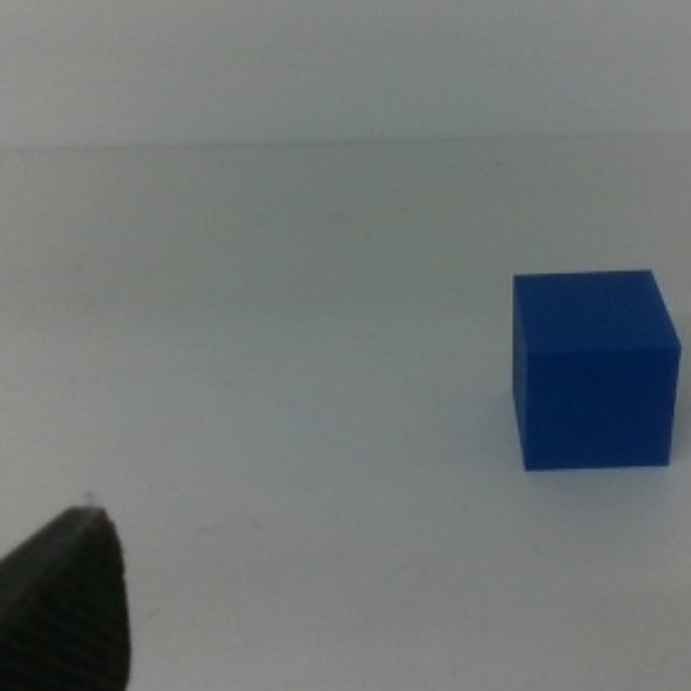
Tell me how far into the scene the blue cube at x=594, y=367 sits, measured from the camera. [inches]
About 14.1 inches.

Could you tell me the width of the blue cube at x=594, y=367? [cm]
Somewhere near 5.4 centimeters.

